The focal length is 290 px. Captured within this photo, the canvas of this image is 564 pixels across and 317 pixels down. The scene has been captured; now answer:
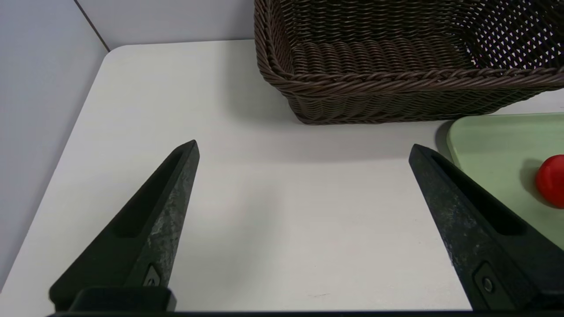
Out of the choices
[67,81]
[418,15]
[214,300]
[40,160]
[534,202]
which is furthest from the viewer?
[418,15]

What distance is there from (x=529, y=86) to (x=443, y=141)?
94mm

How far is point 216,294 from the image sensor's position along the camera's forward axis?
0.240 metres

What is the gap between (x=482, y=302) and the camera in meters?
0.079

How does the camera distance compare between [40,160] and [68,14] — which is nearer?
[40,160]

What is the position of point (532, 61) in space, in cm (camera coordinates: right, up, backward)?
(25.9, 10.2, -29.1)

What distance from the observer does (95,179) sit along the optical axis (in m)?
0.302

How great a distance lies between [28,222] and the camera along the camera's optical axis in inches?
11.11

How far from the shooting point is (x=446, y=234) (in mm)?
96

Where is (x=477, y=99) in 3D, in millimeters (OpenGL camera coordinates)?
(188, 58, -271)

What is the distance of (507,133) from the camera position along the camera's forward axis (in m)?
0.310

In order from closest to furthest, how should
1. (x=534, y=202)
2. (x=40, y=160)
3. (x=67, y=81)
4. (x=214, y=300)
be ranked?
(x=214, y=300)
(x=534, y=202)
(x=40, y=160)
(x=67, y=81)

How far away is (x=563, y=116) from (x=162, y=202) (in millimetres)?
416

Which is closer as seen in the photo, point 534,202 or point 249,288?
point 249,288

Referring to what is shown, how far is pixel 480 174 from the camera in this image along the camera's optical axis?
0.938 feet

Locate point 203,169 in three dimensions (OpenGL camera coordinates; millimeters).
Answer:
(-83, -10, -303)

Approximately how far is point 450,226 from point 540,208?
0.844 ft

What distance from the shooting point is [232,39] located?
0.413 meters

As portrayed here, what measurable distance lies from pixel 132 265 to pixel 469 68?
415 millimetres

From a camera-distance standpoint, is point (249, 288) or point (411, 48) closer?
point (249, 288)

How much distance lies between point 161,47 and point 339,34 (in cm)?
25.5

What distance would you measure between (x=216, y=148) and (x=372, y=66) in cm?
21.7

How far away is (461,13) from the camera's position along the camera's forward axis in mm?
361
